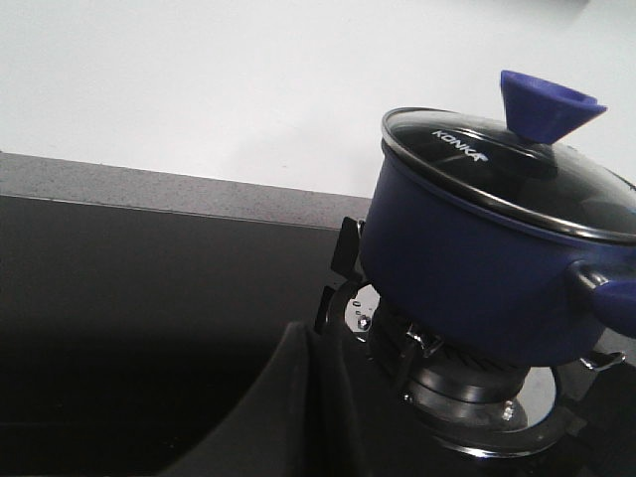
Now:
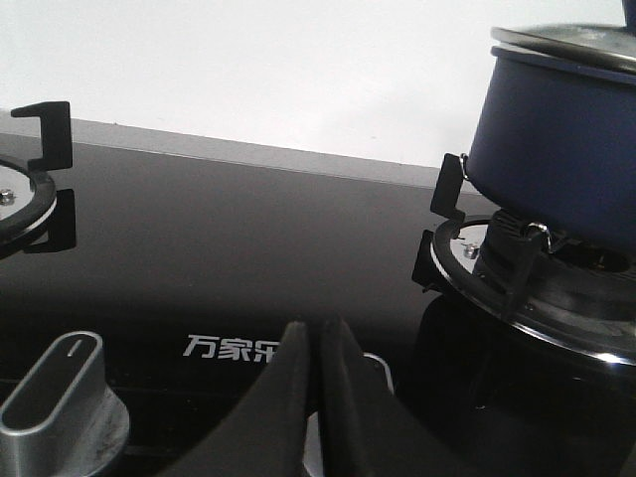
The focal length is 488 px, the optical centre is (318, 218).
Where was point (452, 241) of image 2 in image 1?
[348, 309]
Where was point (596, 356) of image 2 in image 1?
[464, 448]
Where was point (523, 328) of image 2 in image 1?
hidden
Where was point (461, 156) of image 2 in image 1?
[359, 222]
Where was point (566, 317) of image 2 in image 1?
[442, 405]
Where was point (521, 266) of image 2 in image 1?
[399, 367]
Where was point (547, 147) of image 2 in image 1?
[424, 260]
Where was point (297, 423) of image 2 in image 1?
on the gripper
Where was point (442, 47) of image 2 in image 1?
[353, 81]
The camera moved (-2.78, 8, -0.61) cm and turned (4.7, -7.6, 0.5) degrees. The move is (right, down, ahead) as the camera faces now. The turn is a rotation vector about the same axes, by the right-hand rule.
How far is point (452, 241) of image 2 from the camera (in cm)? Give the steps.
Match in image 1: (348, 309)
Lens distortion: small
Corrected for the turn = (348, 309) rotated by (-4.7, 7.6, -0.5) degrees = (416, 353)
Disparity in y = 353 − 241 = 112 px
Pixels from centre = 353 − 218 = 135 px
Depth = (focal length × move down − pixels from centre × move ahead) ÷ disparity = (488 × 8 − 135 × (-0.61)) ÷ 112 = (3904 − (-82.35)) ÷ 112 = 3986.35 ÷ 112 = 35.6 cm
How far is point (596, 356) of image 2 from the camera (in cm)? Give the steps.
Match in image 1: (464, 448)
Lens distortion: small
Corrected for the turn = (464, 448) rotated by (-4.7, 7.6, -0.5) degrees = (549, 511)
Disparity in y = 511 − 356 = 155 px
Pixels from centre = 511 − 218 = 293 px
Depth = (focal length × move down − pixels from centre × move ahead) ÷ disparity = (488 × 8 − 293 × (-0.61)) ÷ 155 = (3904 − (-178.73)) ÷ 155 = 4082.73 ÷ 155 = 26.3 cm
